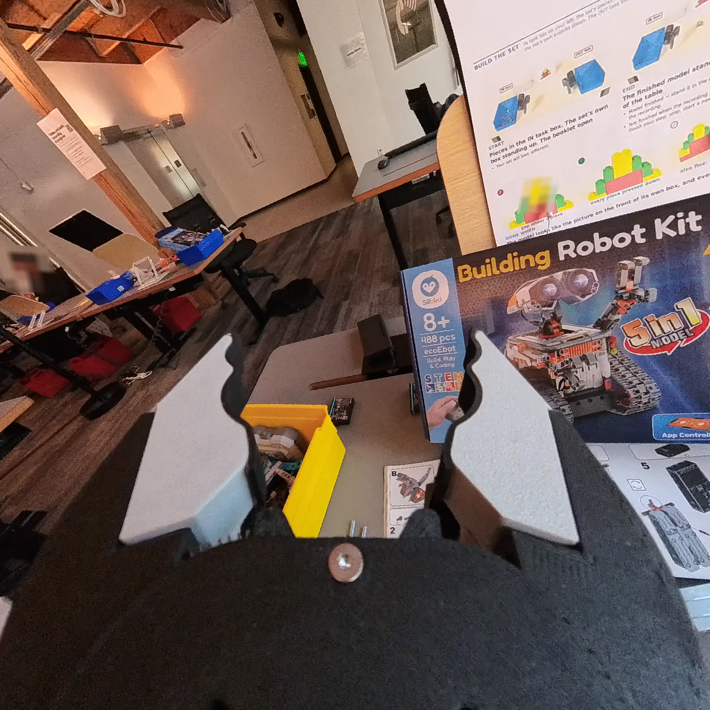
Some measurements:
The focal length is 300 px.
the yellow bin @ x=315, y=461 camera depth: 377 mm
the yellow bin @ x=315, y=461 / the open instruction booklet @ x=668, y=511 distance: 355 mm
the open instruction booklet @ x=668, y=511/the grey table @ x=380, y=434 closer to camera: The open instruction booklet
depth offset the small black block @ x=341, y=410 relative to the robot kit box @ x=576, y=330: 215 mm
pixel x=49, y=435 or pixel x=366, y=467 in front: Pixel x=366, y=467
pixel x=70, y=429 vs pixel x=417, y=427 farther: Pixel x=70, y=429
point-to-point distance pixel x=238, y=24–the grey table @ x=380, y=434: 7139 mm
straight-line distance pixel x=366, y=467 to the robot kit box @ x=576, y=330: 309 mm
